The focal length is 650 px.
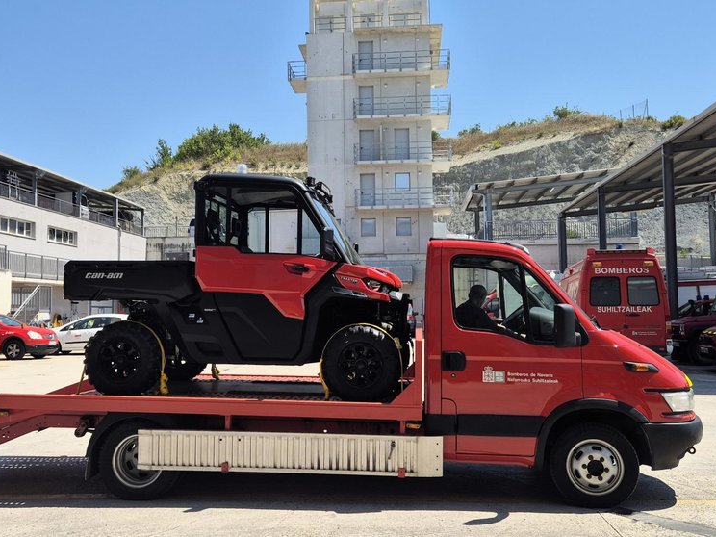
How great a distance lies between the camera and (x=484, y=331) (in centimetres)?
570

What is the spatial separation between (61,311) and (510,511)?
1399 inches

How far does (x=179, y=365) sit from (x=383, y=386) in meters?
2.59

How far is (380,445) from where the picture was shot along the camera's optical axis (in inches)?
217

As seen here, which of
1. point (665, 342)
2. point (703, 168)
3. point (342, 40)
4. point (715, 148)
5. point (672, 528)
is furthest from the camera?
point (342, 40)

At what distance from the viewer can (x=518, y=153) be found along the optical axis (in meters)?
78.7

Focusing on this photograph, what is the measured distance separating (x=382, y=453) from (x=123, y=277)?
2966 millimetres

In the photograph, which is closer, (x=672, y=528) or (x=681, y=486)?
(x=672, y=528)

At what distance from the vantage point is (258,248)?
20.7 feet

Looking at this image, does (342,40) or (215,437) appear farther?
(342,40)

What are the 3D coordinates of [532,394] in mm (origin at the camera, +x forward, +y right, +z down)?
(5580, 1498, 1077)

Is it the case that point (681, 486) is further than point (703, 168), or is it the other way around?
point (703, 168)

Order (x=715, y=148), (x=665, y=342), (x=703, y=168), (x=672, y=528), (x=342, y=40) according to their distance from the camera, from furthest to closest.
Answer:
(x=342, y=40)
(x=703, y=168)
(x=715, y=148)
(x=665, y=342)
(x=672, y=528)

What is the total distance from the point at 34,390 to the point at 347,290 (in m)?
10.4

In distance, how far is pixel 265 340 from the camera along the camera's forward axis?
20.1 ft

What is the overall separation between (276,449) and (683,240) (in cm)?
7055

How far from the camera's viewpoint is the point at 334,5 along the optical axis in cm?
4537

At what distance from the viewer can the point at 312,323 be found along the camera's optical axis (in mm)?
6062

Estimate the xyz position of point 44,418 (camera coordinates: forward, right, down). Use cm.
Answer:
(605, -292, 139)

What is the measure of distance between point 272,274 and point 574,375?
2.82m

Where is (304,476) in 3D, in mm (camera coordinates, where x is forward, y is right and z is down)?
(6831, -562, 2190)

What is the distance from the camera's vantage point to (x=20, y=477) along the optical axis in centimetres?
678

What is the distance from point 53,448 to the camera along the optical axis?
8.06 m
